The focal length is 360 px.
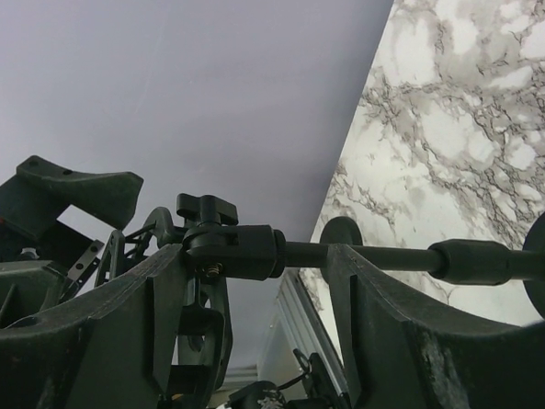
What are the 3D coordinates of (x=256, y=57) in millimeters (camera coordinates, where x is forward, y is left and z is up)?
(540, 23, 221)

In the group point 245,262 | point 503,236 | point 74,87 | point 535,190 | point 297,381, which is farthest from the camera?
point 297,381

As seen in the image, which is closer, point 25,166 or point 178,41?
point 25,166

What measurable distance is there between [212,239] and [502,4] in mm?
370

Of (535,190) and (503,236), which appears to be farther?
(503,236)

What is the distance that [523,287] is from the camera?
289 mm

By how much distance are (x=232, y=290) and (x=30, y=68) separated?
0.512 metres

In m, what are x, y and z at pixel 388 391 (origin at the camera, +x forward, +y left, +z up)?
(0.071, -0.023, -0.037)

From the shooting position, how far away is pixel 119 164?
22.26 inches

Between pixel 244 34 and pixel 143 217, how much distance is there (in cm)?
33.5

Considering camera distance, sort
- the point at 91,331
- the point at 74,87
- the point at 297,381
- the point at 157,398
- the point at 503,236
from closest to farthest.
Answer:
the point at 91,331, the point at 157,398, the point at 503,236, the point at 74,87, the point at 297,381

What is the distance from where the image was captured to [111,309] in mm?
80

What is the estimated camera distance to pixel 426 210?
40.0cm

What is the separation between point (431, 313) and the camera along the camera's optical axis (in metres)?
0.074

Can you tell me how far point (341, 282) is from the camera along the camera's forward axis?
0.115 metres

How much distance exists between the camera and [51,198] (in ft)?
0.996

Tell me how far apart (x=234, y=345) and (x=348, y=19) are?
0.695m

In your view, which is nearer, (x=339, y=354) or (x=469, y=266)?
(x=469, y=266)

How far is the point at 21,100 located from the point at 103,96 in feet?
0.349

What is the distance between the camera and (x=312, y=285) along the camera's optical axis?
2.108 ft

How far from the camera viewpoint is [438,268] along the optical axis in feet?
0.593

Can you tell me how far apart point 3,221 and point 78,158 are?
29.1 cm

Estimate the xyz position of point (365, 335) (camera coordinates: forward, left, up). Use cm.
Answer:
(8.8, -2.3, -3.2)
